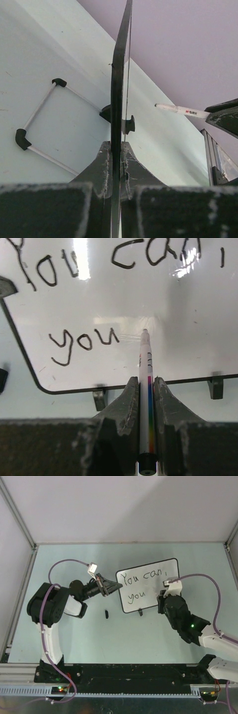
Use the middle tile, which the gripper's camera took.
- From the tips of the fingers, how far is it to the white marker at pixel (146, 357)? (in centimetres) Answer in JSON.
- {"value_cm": 2.1}
